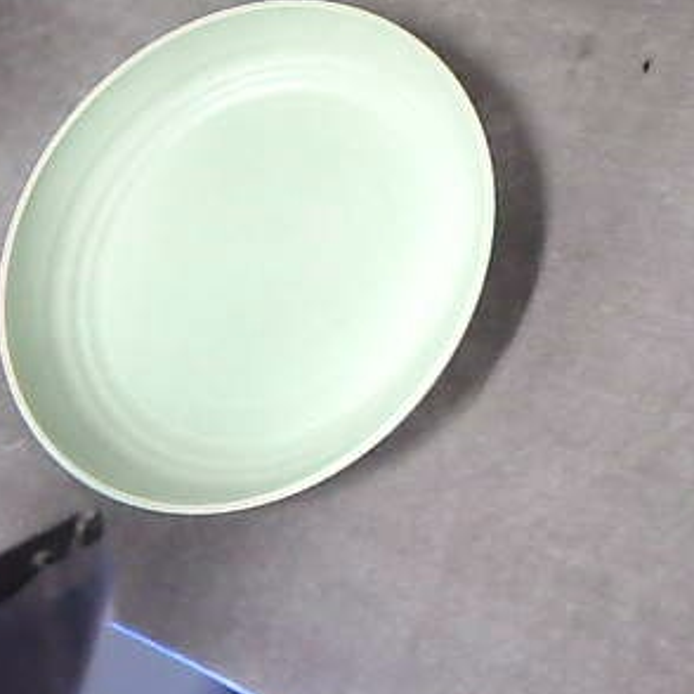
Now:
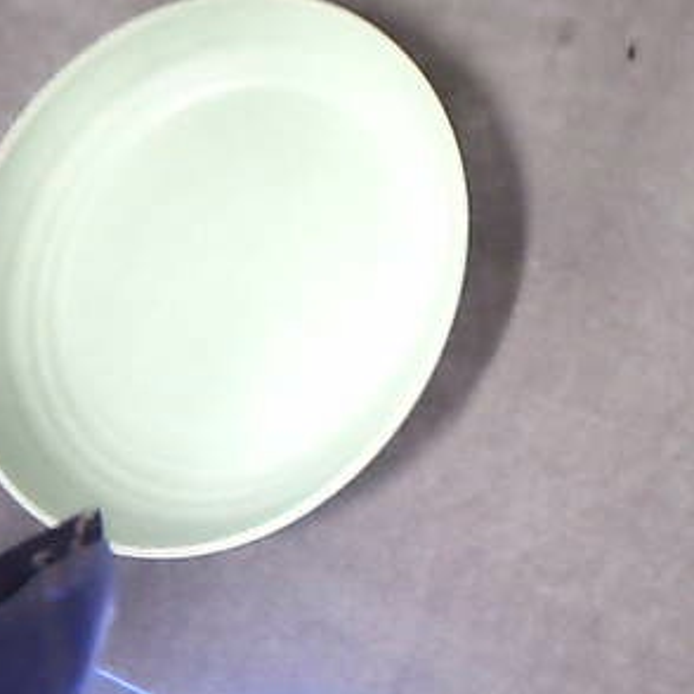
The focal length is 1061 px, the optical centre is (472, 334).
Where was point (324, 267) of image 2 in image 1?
[355, 254]
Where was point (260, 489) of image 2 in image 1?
[289, 456]
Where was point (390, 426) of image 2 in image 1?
[417, 394]
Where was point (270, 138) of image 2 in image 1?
[307, 136]
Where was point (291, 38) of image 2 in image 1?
[331, 45]
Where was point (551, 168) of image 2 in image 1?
[569, 168]
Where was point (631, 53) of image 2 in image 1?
[646, 66]
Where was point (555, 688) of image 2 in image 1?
[564, 643]
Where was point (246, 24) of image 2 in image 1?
[289, 32]
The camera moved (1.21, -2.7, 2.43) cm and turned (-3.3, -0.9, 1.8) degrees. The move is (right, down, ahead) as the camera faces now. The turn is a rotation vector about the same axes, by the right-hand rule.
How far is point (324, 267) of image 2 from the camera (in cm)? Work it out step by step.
Same point in image 1: (355, 254)
Lens distortion: small
With the camera's turn undone = (355, 254) rotated by (3.3, 0.9, -1.8) degrees = (368, 196)
Shift in y = 196 - 267 = -71 px
Pixels from centre = 196 - 334 = -138 px
Depth = (focal length * move down - pixels from centre * move ahead) / shift = (1061 * (-2.7) - (-138) * 2.43) / (-71) = (-2864.7 - (-335.34)) / (-71) = -2529.36 / (-71) = 35.6 cm
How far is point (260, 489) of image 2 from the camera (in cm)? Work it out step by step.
Same point in image 1: (289, 456)
Lens distortion: small
With the camera's turn undone = (289, 456) rotated by (3.3, 0.9, -1.8) degrees = (310, 400)
Shift in y = 400 - 489 = -89 px
Pixels from centre = 400 - 334 = 66 px
Depth = (focal length * move down - pixels from centre * move ahead) / shift = (1061 * (-2.7) - 66 * 2.43) / (-89) = (-2864.7 - 160.38) / (-89) = -3025.08 / (-89) = 34.0 cm
